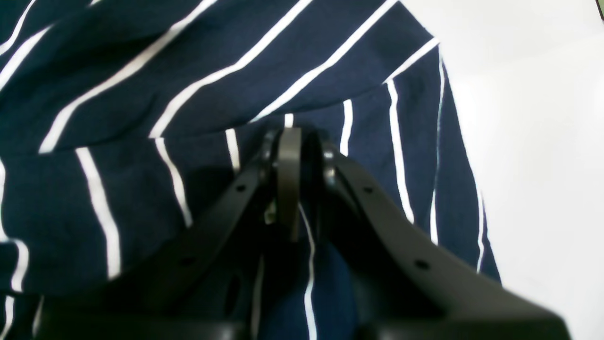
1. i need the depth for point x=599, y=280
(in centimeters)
19.2
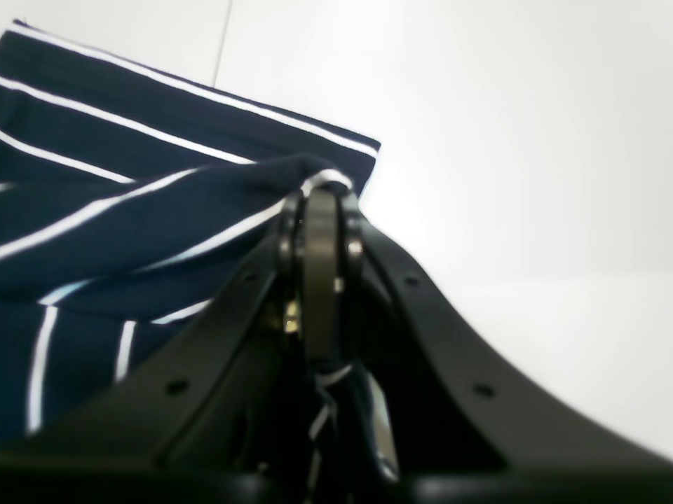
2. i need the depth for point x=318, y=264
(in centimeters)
9.2
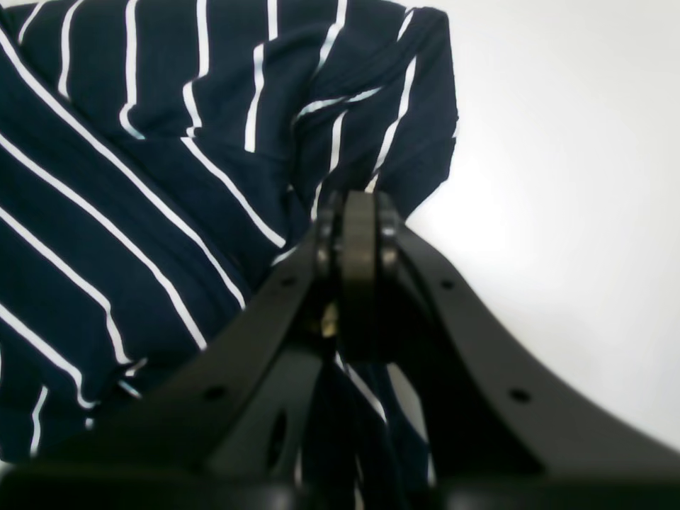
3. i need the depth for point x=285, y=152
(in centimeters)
14.9
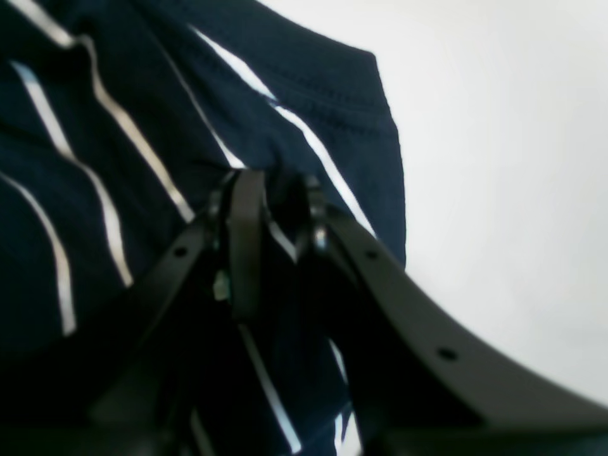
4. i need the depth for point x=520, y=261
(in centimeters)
14.9
